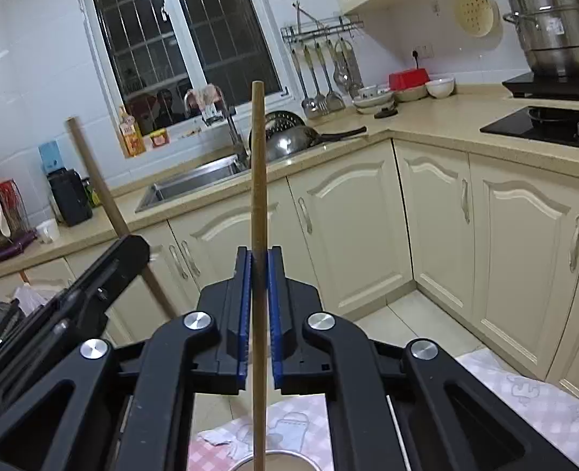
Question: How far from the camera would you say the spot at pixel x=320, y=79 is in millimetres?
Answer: 1580 mm

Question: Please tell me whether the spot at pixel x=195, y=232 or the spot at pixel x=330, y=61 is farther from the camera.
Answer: the spot at pixel x=330, y=61

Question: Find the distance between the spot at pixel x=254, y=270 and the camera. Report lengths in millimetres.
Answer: 113 mm

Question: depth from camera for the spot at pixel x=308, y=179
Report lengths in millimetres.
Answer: 1142 mm

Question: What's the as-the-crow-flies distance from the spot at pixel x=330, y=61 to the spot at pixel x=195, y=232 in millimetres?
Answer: 1136 mm

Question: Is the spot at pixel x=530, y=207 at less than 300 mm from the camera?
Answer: no

